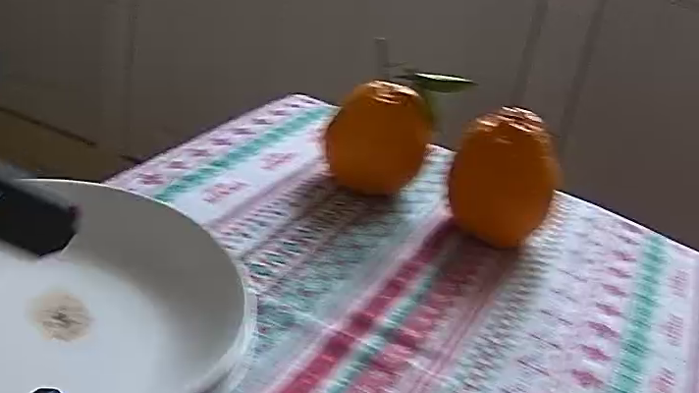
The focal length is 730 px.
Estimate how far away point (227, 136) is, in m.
0.580
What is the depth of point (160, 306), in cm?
35.4
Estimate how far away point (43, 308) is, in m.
0.334
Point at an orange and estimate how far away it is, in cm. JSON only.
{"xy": [502, 172], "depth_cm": 46.9}
